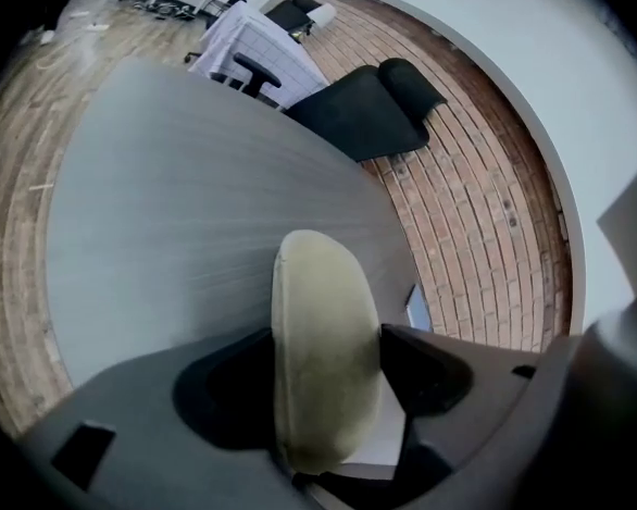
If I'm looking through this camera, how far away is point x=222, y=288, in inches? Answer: 3.4in
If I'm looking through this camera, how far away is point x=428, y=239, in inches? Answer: 22.4in
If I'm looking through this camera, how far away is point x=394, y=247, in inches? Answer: 16.0in
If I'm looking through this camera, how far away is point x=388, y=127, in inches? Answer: 18.5in
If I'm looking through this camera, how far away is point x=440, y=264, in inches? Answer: 21.8in
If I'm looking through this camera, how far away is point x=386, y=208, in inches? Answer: 19.3in
